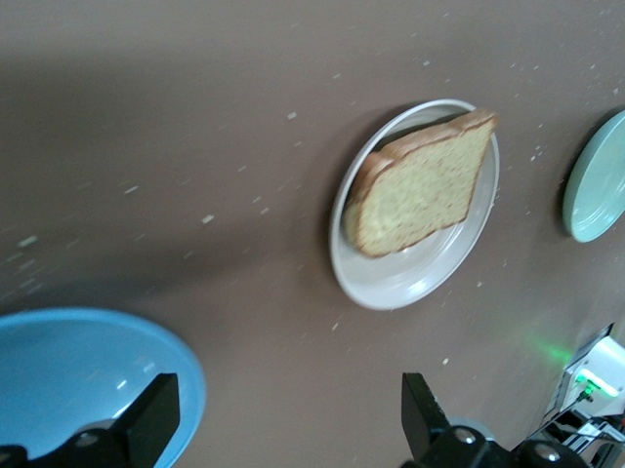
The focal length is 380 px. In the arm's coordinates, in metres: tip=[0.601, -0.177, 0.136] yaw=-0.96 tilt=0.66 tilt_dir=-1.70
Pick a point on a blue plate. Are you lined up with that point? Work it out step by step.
Blue plate: at (76, 365)
Spot straight below the gripper: (203, 243)
Error right in the picture ≈ -0.098 m
Error up in the picture ≈ -0.060 m
Picture right, in the arm's axes = (cos(yaw), sin(yaw)) = (cos(-0.96), sin(-0.96)) = (0.574, -0.819)
Picture up, in the arm's axes = (-sin(yaw), cos(yaw)) = (0.819, 0.574)
Move = error right × picture right + error up × picture up = -0.098 × (0.574, -0.819) + (-0.060) × (0.819, 0.574) = (-0.105, 0.046) m
New position = tip + move = (0.601, -0.177) + (-0.105, 0.046) = (0.496, -0.131) m
Distance to move = √((-0.105)² + 0.046²) = 0.115 m
Lined up (within 0.02 m)? 0.115 ≥ 0.02, so no
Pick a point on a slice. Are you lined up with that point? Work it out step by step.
Slice: at (413, 187)
Spot straight below the gripper: (203, 243)
Error right in the picture ≈ 0.170 m
Error up in the picture ≈ 0.015 m
Picture right, in the arm's axes = (cos(yaw), sin(yaw)) = (cos(-0.96), sin(-0.96)) = (0.574, -0.819)
Picture up, in the arm's axes = (-sin(yaw), cos(yaw)) = (0.819, 0.574)
Move = error right × picture right + error up × picture up = 0.170 × (0.574, -0.819) + 0.015 × (0.819, 0.574) = (0.110, -0.131) m
New position = tip + move = (0.601, -0.177) + (0.110, -0.131) = (0.711, -0.308) m
Distance to move = √(0.110² + (-0.131)²) = 0.171 m
Lined up (within 0.02 m)? 0.171 ≥ 0.02, so no
